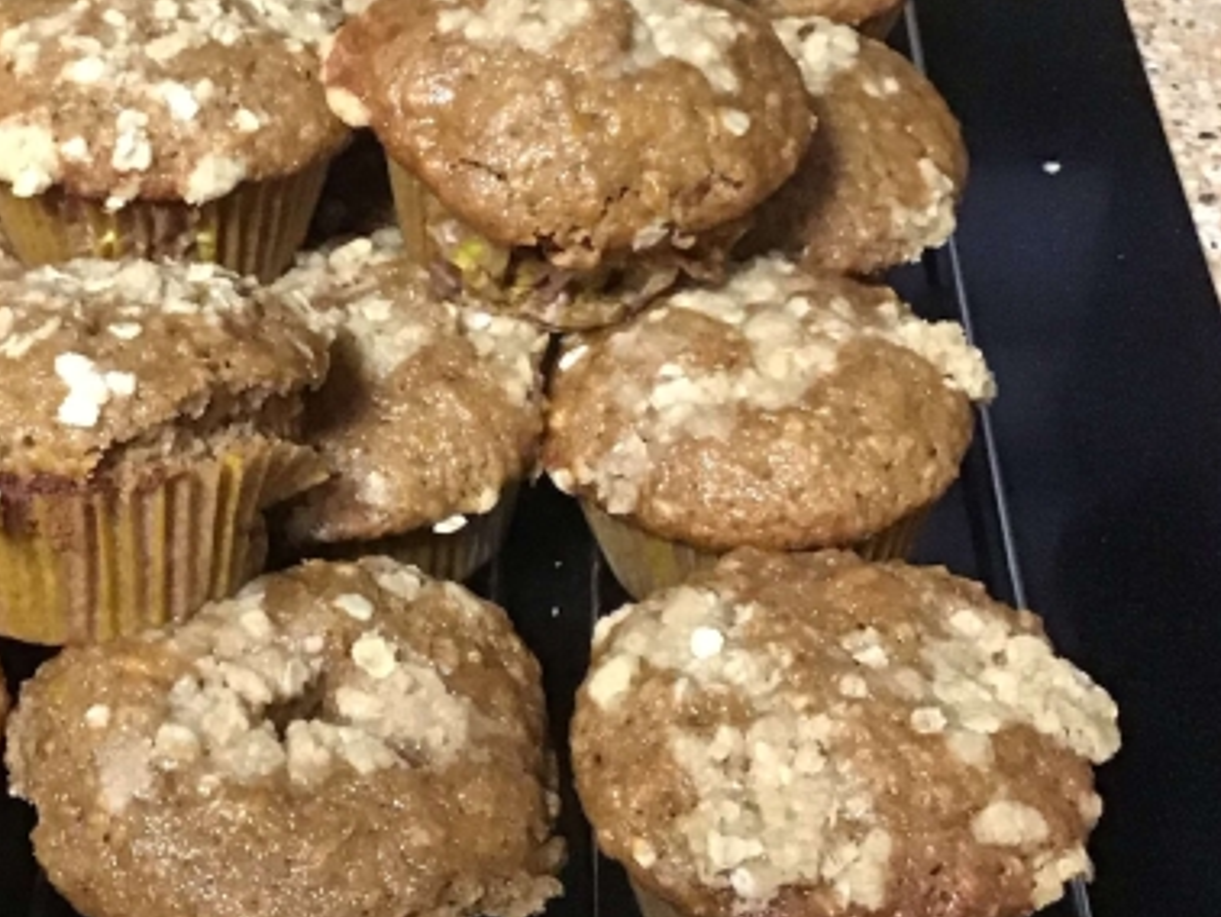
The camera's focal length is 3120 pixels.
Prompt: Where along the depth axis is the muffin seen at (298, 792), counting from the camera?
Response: 47.6 centimetres.

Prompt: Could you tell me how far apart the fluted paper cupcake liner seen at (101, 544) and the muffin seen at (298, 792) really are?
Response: 5.1 centimetres.

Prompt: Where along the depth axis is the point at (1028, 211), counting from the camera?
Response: 62.4 centimetres.

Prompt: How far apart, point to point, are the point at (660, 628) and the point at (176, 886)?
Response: 8.9 centimetres.

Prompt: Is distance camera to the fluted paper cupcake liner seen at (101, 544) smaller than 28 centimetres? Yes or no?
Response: No.

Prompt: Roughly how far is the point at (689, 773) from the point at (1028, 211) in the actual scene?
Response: 19.1 centimetres.

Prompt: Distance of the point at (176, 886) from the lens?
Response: 46.9 centimetres.

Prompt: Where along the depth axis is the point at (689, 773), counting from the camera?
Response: 47.5 centimetres.

